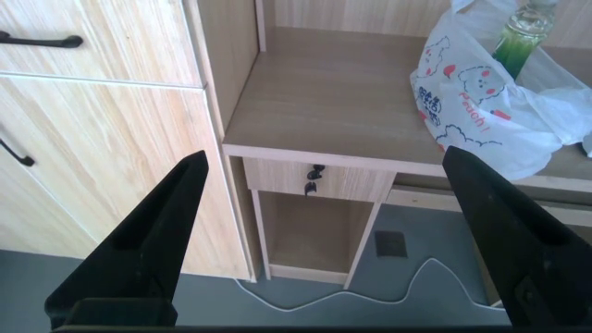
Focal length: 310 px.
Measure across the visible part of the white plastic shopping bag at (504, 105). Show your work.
True size ≈ 30.7 cm
Edges: (436, 26), (550, 158)
Size in pixels = √((550 − 436)² + (158 − 26)²) = 174 px
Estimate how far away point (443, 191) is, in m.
0.586
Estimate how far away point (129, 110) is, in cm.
51.4
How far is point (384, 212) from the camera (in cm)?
124.9
